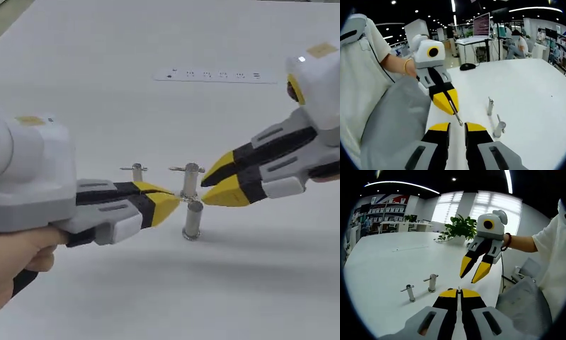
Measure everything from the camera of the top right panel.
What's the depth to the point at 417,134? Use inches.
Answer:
I'd estimate 9.7 inches.
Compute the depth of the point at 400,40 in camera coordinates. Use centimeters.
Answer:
About 389.2 centimeters from the camera.
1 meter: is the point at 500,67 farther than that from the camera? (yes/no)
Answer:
No
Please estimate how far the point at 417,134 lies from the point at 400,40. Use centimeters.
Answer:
It's about 570.0 centimeters.
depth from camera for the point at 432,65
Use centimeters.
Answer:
The camera is 19.7 centimeters from the point at 432,65.
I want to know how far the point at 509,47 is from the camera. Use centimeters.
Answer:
It's 165.9 centimeters away.
